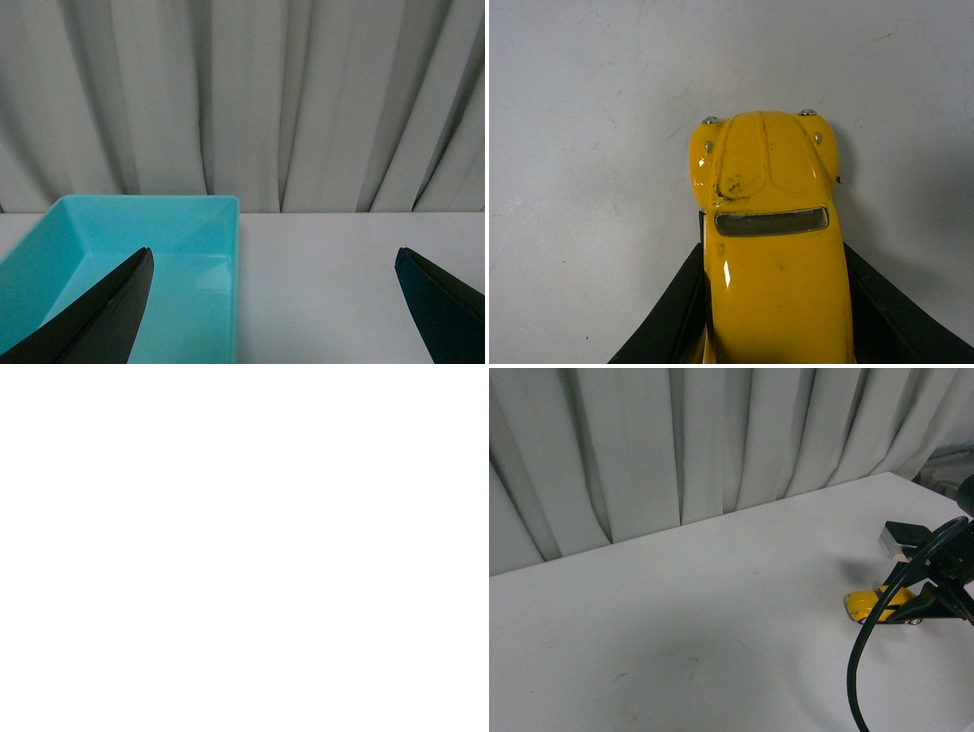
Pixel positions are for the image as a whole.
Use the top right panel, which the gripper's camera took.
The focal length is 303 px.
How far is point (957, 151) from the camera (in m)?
0.12
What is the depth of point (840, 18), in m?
0.12
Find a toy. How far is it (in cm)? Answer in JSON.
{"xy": [769, 228], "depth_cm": 7.9}
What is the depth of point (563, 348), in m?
0.11
